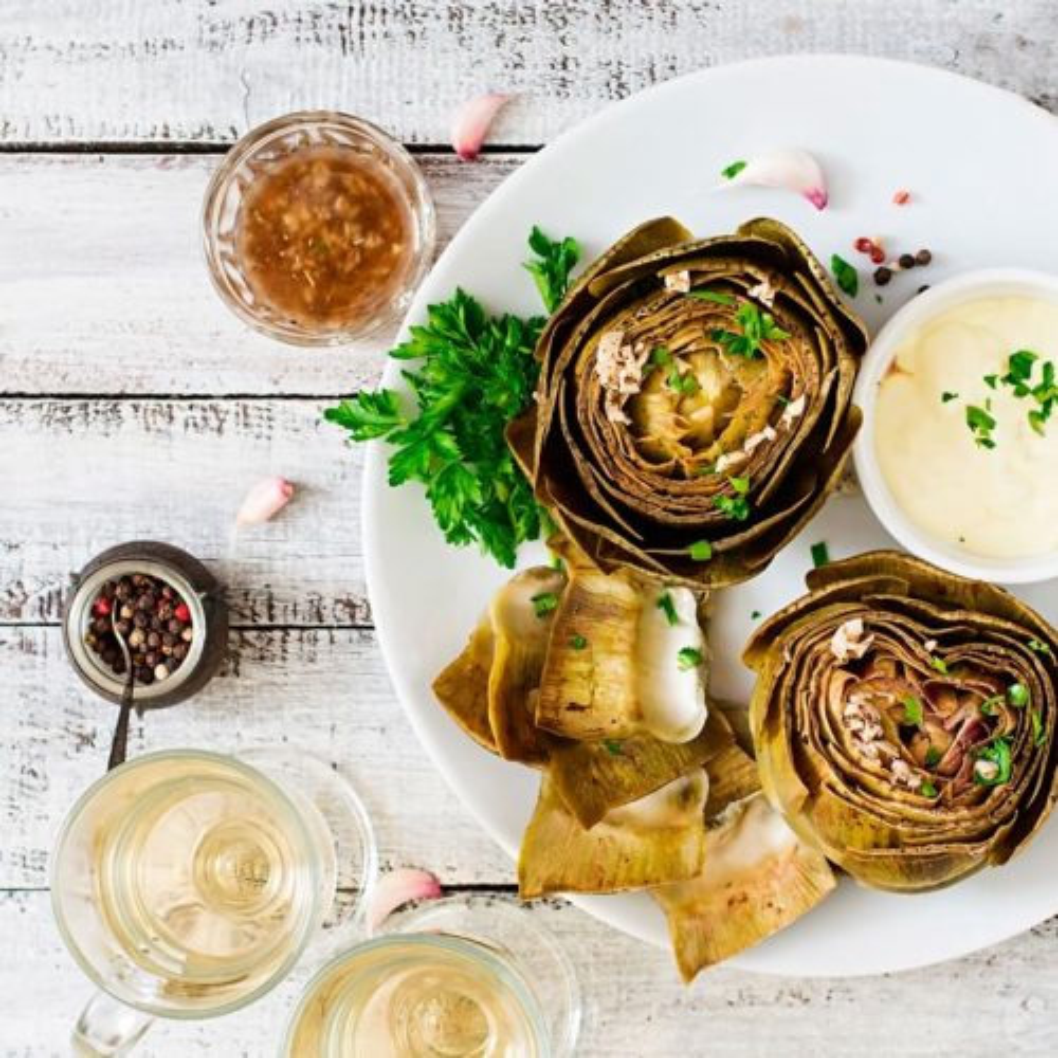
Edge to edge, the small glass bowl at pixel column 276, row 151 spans 7.1 cm.
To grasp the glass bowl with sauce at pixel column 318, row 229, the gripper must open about 7.0 cm.
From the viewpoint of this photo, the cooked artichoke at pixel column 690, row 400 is 71.5 cm away.
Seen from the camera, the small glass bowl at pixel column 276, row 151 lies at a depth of 80.6 cm.
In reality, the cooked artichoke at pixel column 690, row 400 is 10.4 cm wide.
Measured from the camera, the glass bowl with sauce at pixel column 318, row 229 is 80.5 cm away.
